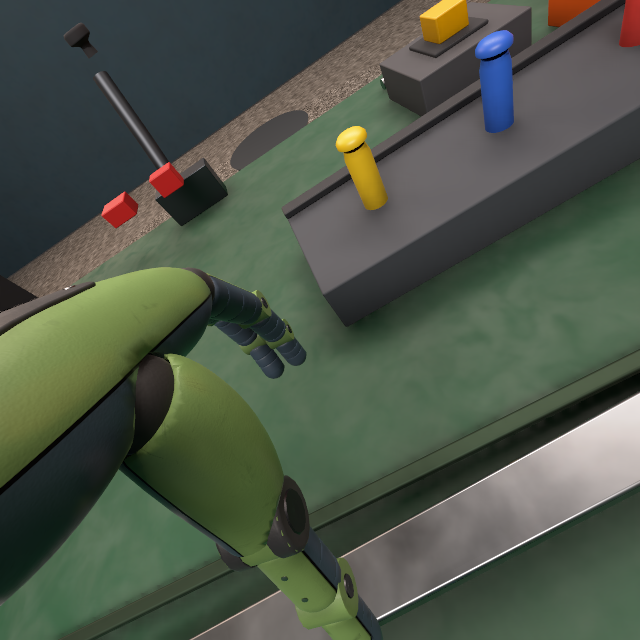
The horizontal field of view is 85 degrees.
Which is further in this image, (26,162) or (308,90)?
(26,162)

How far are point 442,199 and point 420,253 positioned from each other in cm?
4.6

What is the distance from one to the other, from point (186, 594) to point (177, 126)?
4.445 meters

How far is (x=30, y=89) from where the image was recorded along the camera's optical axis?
3.238 meters

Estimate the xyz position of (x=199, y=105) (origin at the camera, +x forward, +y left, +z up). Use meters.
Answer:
(3.693, 1.279, 2.277)

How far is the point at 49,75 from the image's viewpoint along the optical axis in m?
3.211

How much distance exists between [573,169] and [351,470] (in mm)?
277

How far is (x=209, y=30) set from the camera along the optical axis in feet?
10.880

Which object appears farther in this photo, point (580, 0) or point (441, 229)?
point (580, 0)

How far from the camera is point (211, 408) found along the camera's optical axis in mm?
79

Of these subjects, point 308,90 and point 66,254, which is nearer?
point 308,90

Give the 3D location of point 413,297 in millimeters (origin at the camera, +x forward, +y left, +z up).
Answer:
(298, -80, 19)

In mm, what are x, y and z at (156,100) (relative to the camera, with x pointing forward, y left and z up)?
(3560, 1673, 2246)

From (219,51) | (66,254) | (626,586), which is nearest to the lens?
(626,586)

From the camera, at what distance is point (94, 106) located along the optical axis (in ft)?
11.326

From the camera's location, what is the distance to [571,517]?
15.5 centimetres

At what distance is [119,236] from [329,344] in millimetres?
3709

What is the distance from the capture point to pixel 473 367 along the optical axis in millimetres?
242

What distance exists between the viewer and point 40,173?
3697 mm

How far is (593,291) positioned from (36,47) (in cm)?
457.2

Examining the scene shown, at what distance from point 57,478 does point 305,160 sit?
55.2 centimetres

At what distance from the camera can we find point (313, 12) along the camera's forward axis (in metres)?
3.446

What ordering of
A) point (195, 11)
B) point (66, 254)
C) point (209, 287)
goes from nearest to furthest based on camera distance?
1. point (209, 287)
2. point (195, 11)
3. point (66, 254)
